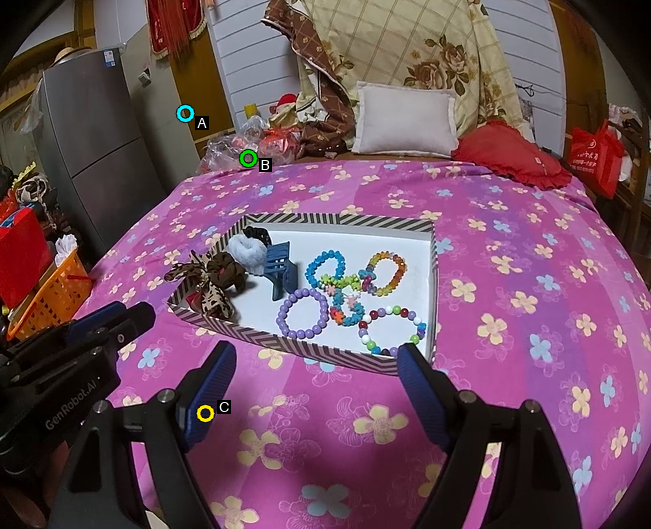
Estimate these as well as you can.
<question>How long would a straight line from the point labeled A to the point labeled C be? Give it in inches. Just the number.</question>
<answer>66.0</answer>
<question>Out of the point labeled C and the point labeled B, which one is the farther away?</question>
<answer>point labeled B</answer>
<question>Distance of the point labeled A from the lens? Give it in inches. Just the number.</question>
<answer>44.6</answer>
